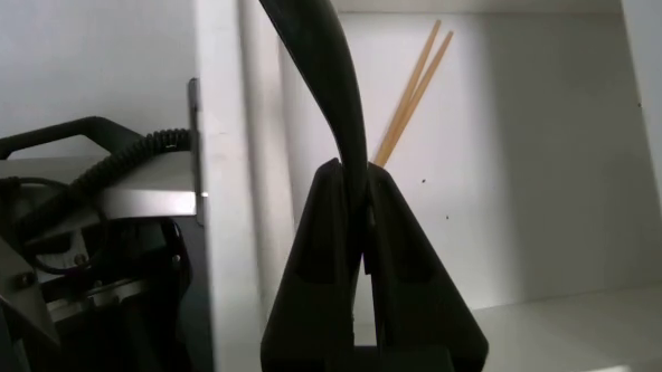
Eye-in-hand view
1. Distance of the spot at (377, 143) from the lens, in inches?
Around 12.0 in.
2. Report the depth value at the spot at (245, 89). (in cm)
That's 15.3 cm.
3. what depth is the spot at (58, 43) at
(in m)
0.621 m from the camera.
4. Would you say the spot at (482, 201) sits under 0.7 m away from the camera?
yep
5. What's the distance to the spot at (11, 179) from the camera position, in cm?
Roughly 36.5 cm.
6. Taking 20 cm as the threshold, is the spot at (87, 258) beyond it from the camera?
yep
